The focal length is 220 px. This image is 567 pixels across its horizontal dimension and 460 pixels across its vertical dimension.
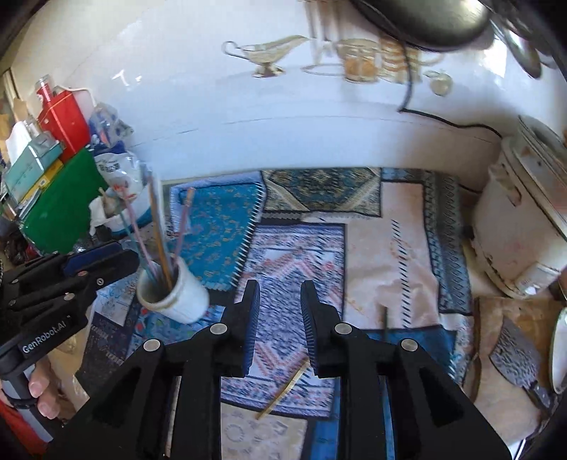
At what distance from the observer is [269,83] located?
300 millimetres

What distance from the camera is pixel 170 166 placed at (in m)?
0.490

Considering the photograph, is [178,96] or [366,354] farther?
[178,96]

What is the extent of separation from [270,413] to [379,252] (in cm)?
31.2

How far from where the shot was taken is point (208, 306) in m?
0.346

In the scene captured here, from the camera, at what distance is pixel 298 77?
0.283 m

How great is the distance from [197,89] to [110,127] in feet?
0.627

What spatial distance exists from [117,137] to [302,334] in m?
0.492

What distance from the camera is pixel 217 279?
37.5 centimetres

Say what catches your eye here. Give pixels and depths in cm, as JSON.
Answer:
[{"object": "patterned-mat worktop", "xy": [389, 247], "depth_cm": 35.1}]

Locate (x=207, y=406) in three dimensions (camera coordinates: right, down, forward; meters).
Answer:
(-0.019, 0.047, 0.043)

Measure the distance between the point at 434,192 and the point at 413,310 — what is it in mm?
240

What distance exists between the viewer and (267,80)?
295 millimetres

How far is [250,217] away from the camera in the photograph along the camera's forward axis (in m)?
0.454

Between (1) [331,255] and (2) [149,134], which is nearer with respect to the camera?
(1) [331,255]

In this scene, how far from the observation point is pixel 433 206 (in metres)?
0.349

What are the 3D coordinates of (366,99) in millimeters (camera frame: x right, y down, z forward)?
(146, -220, 287)

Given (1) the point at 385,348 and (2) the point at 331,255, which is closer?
(1) the point at 385,348
